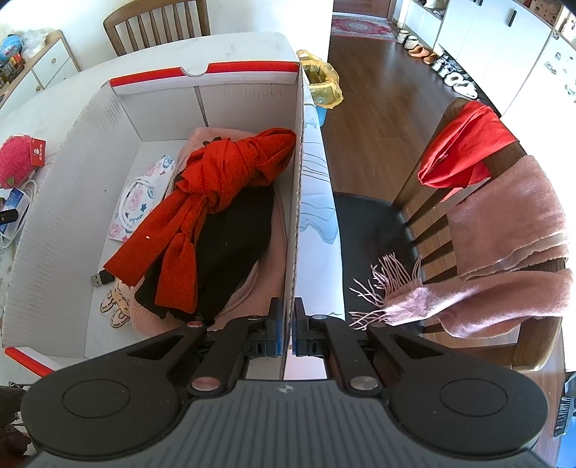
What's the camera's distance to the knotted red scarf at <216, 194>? 7.2 in
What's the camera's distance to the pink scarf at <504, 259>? 11.7 in
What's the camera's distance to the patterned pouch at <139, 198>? 9.8 in
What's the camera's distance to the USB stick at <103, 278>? 8.7 in
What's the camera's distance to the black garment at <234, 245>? 7.6 in
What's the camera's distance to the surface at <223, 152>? 7.3 in
